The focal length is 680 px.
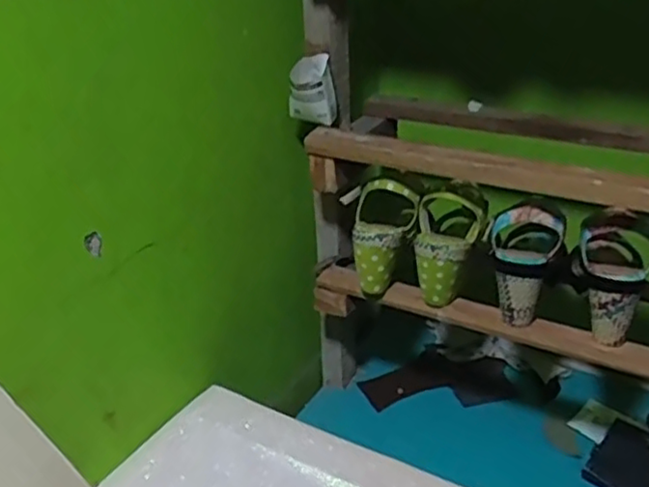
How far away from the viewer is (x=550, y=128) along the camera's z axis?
0.862 metres

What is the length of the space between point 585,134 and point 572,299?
0.716 ft

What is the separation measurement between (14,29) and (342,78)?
438 millimetres

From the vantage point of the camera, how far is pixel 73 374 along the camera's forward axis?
2.223ft

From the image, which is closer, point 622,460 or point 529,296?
point 529,296

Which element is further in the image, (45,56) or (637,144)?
(637,144)

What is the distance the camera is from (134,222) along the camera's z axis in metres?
0.726

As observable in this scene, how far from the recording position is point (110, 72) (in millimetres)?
665

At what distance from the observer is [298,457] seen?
30.30 inches

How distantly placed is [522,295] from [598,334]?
0.314ft

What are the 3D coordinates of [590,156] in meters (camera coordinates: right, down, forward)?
(0.339, -0.112, 0.873)

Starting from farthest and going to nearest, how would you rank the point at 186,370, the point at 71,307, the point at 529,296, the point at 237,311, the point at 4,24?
the point at 237,311 > the point at 186,370 > the point at 529,296 > the point at 71,307 > the point at 4,24

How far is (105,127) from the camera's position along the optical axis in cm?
67.8

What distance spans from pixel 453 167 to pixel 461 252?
0.105 meters

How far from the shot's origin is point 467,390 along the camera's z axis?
1.083 meters

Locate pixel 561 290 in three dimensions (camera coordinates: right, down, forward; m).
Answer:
(0.313, 0.062, 0.903)

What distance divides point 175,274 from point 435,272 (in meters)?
0.308

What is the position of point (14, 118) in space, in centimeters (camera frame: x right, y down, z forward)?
(-26.1, -10.5, 57.5)

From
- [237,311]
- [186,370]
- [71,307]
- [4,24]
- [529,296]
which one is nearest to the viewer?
[4,24]

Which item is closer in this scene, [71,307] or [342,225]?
[71,307]

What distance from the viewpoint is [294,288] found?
104.6 centimetres

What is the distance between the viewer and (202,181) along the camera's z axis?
0.842 meters
